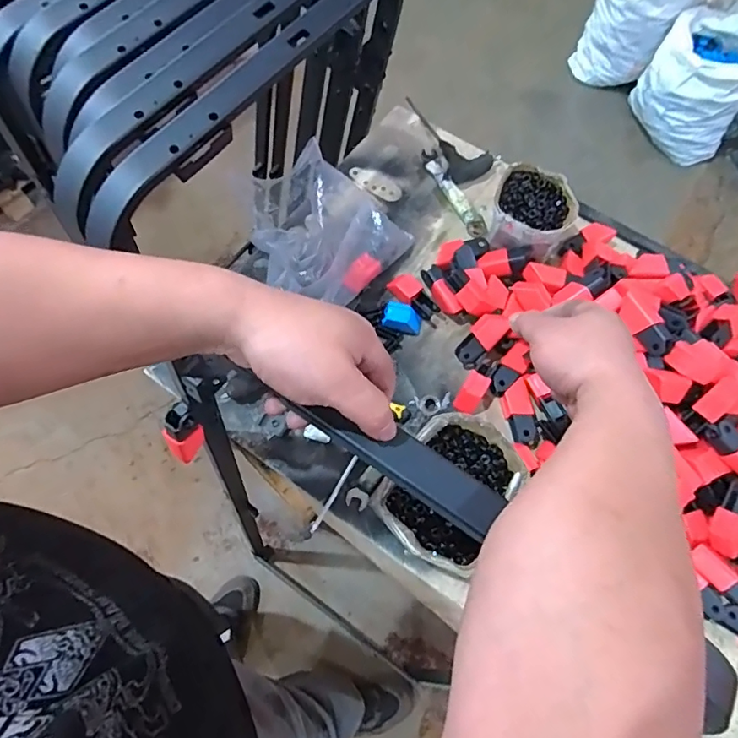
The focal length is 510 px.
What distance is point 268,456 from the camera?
0.655m

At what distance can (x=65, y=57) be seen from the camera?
505mm

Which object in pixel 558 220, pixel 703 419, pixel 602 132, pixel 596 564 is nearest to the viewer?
pixel 596 564

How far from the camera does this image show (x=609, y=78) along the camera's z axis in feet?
7.069

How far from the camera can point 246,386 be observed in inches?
26.33

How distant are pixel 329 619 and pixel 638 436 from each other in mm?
1185

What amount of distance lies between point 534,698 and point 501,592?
4.6cm

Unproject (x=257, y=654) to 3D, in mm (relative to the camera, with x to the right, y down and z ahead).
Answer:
(-263, 677, 1208)

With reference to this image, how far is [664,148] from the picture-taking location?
202.1cm

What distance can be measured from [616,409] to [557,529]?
10.7 cm

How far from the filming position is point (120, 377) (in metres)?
1.502

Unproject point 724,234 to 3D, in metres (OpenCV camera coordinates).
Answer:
(1.483, -0.563, 2.131)

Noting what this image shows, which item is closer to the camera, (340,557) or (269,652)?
(269,652)

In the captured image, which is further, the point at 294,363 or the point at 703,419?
the point at 703,419

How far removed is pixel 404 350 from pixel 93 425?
1117 mm

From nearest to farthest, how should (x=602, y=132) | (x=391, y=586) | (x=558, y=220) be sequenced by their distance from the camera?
(x=558, y=220) → (x=391, y=586) → (x=602, y=132)

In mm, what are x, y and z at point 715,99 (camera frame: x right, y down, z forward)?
(1258, -979, 1851)

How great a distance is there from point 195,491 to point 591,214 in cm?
114.8

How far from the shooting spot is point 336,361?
298 mm

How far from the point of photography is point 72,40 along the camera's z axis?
512 millimetres

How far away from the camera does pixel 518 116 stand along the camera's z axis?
211.1cm

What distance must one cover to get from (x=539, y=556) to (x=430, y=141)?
0.783m

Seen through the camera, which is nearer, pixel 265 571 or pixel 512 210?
pixel 512 210
